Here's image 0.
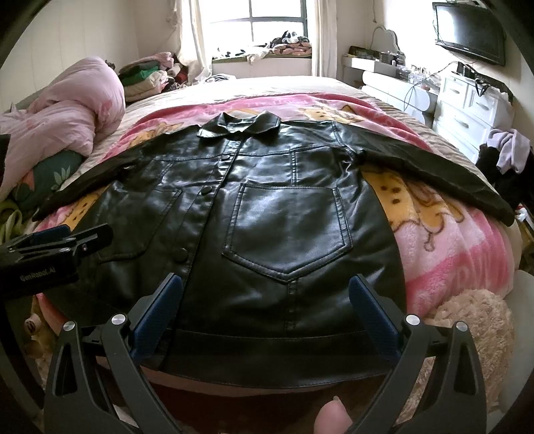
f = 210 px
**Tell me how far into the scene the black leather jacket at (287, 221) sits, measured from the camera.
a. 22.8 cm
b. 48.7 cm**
a

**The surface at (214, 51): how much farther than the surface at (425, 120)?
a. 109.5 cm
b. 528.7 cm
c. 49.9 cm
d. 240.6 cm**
a

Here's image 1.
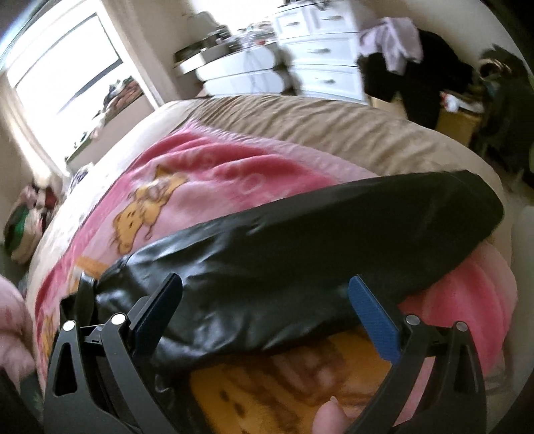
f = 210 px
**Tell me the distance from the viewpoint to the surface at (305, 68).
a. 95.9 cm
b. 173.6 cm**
a

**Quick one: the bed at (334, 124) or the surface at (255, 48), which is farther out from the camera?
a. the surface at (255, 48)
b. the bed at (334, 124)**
a

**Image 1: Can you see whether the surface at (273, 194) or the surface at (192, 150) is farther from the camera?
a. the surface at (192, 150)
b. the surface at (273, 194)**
a

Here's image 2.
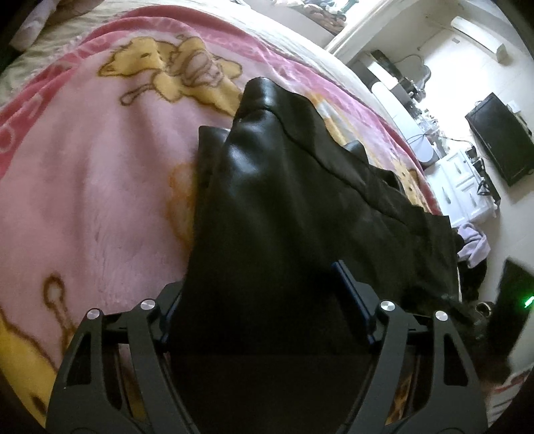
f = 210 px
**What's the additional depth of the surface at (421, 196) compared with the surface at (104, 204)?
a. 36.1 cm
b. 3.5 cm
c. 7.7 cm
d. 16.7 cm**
a

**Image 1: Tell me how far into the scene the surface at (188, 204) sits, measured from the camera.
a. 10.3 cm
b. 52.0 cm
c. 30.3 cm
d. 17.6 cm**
c

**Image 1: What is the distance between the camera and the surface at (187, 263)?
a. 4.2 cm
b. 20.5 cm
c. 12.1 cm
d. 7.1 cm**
b

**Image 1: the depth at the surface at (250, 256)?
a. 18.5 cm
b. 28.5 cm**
a

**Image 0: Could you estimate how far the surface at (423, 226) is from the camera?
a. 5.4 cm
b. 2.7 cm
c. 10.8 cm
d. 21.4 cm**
d

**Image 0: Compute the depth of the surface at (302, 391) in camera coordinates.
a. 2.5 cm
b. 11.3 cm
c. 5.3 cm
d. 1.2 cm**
b

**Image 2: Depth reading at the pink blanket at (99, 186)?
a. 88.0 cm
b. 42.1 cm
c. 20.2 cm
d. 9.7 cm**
d

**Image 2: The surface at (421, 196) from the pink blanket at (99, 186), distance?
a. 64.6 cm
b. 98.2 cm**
a

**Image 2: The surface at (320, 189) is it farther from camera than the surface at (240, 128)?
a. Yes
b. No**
a

